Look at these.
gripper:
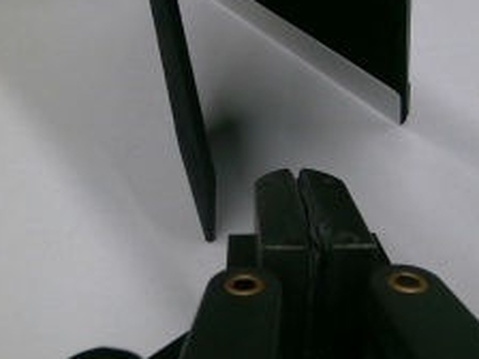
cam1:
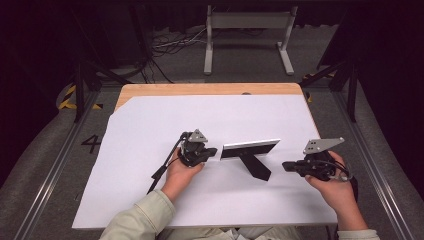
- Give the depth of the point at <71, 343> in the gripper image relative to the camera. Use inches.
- roughly 6.6 in
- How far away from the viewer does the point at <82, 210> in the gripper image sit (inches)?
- roughly 7.6 in
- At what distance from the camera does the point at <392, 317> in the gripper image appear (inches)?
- roughly 2.5 in
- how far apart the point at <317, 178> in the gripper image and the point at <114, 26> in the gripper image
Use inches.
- roughly 6.8 in
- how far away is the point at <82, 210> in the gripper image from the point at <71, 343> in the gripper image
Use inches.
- roughly 2.0 in
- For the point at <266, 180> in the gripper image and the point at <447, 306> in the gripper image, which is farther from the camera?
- the point at <266, 180> in the gripper image
